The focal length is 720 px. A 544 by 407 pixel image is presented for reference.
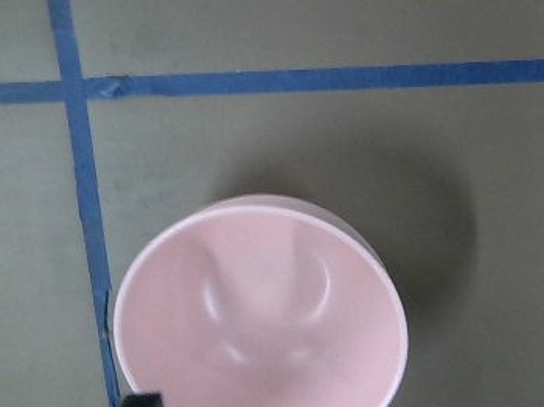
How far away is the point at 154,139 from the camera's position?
0.331 meters

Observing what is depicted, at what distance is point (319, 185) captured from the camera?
12.96 inches

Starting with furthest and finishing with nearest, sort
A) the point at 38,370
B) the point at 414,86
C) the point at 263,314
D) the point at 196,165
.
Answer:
the point at 38,370 → the point at 263,314 → the point at 196,165 → the point at 414,86

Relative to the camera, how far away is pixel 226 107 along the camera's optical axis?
32.1cm

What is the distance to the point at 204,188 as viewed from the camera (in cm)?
33.7

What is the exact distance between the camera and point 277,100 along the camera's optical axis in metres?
0.316

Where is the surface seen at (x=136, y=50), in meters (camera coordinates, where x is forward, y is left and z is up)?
(0.316, 0.059, 0.067)

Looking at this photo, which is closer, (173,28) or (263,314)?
(173,28)

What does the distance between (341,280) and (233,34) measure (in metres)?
0.121

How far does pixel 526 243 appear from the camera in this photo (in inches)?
12.82

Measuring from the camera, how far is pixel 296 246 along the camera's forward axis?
1.109 ft

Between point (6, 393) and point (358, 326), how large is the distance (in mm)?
191

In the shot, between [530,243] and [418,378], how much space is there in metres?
0.089

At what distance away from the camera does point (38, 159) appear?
341mm

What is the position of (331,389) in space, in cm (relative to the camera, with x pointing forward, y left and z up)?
(33.3, -2.7, -8.4)

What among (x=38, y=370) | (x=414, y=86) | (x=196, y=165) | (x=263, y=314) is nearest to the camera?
(x=414, y=86)

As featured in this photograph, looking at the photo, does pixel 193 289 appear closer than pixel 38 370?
Yes

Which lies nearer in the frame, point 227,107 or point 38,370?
point 227,107

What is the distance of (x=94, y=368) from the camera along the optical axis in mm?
382

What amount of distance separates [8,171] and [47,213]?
0.086 ft

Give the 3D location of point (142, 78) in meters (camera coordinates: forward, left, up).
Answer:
(0.321, 0.057, 0.055)

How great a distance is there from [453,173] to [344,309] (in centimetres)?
8.1

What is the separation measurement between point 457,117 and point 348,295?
95mm
